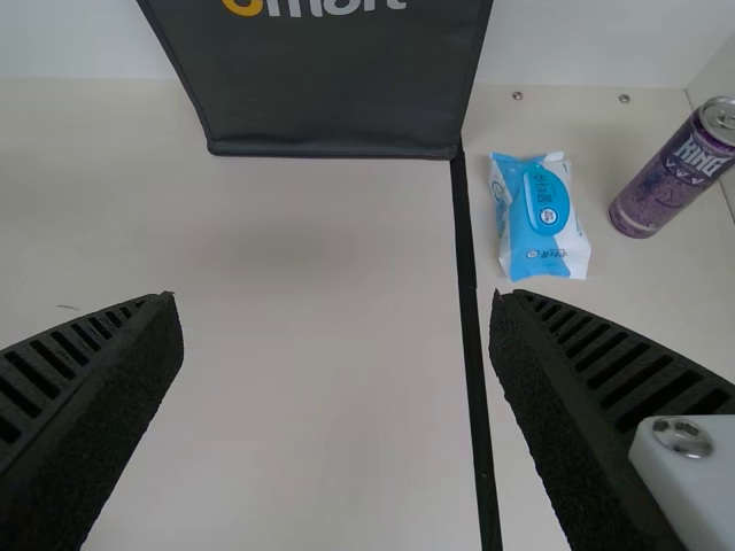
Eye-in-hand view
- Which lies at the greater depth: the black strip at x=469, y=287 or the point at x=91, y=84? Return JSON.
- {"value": "point at x=91, y=84"}
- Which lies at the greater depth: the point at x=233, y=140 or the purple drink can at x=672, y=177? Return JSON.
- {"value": "point at x=233, y=140"}
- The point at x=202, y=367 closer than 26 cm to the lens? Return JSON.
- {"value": false}
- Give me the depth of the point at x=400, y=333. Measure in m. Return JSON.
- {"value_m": 0.448}
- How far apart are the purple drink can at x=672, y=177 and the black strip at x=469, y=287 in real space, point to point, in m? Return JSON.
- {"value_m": 0.211}
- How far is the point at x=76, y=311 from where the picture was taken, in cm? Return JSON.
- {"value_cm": 45.3}
